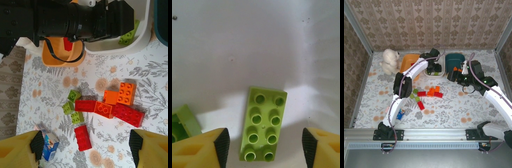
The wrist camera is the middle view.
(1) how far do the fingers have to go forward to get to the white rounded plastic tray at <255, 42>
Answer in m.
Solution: 0.045
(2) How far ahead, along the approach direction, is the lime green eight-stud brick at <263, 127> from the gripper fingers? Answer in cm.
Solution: 1.5
